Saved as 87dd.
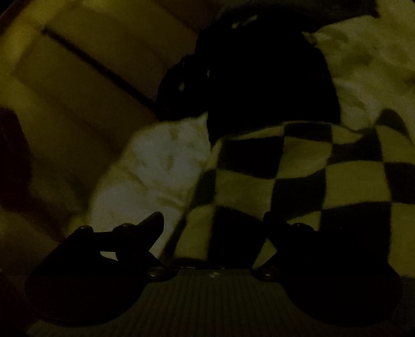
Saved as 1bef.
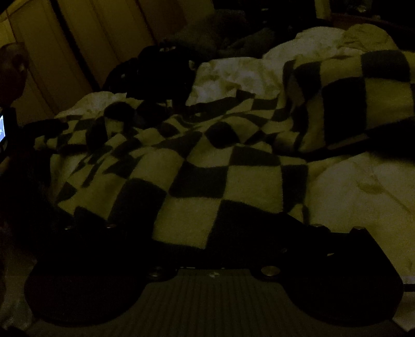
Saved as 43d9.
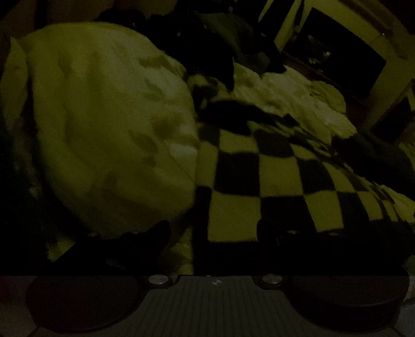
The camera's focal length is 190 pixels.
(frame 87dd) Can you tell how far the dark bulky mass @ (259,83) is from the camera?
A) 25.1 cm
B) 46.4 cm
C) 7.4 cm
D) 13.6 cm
A) 25.1 cm

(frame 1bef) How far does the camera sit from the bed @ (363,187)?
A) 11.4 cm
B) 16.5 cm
A) 11.4 cm

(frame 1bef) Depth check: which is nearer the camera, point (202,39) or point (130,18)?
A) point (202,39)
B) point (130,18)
A) point (202,39)

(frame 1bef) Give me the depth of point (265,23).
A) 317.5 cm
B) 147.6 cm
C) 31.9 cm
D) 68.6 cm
D) 68.6 cm

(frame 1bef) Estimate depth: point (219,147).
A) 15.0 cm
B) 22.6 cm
B) 22.6 cm

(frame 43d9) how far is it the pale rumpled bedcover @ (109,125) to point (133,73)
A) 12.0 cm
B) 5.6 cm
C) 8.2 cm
C) 8.2 cm

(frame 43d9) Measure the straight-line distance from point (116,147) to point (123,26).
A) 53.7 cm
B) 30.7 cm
B) 30.7 cm

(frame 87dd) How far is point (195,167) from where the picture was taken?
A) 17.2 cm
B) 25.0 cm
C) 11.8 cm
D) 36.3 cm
B) 25.0 cm

